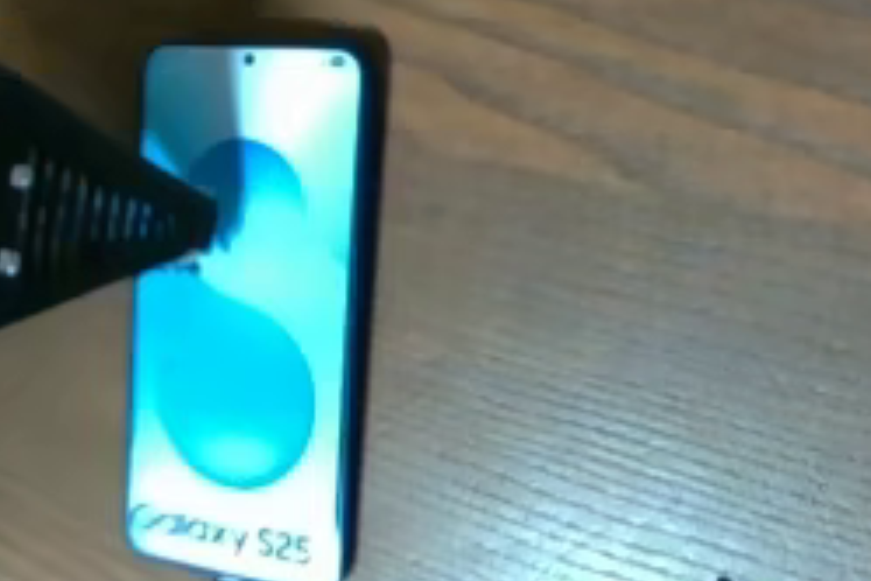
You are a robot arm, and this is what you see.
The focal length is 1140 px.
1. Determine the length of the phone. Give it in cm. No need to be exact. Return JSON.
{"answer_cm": 16}
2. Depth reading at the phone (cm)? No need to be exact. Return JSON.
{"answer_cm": 32}
